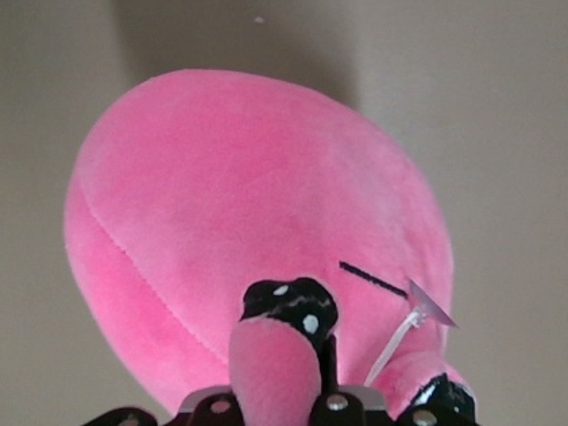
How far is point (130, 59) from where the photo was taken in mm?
427

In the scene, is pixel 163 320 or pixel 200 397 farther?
pixel 163 320

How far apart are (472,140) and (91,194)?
0.335 metres

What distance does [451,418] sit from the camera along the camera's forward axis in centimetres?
11.0

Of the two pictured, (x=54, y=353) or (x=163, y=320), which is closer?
(x=163, y=320)

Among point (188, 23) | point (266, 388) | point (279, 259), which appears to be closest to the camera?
point (266, 388)

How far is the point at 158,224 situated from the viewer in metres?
0.206

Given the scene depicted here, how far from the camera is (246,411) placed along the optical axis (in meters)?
0.119

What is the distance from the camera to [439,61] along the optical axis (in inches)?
16.52

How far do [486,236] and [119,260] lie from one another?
1.200 ft

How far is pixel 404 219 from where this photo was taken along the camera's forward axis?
0.652 ft

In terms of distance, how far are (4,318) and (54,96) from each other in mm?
222

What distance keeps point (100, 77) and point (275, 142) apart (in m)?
0.276

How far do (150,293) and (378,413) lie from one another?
107 mm

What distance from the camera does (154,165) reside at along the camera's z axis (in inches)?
8.54

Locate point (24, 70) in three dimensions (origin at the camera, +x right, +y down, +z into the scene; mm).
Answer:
(-210, -117, 432)

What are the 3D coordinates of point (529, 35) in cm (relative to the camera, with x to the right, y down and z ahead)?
(20.4, -14.8, 40.9)

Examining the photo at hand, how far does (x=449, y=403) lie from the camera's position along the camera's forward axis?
14.9 centimetres

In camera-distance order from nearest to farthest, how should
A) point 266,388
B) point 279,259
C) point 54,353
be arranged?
point 266,388, point 279,259, point 54,353

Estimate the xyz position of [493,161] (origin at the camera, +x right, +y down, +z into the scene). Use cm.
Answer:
(18.6, -4.6, 44.9)

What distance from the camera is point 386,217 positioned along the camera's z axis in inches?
7.68

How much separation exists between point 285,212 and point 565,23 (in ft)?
1.143

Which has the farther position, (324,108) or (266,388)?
(324,108)
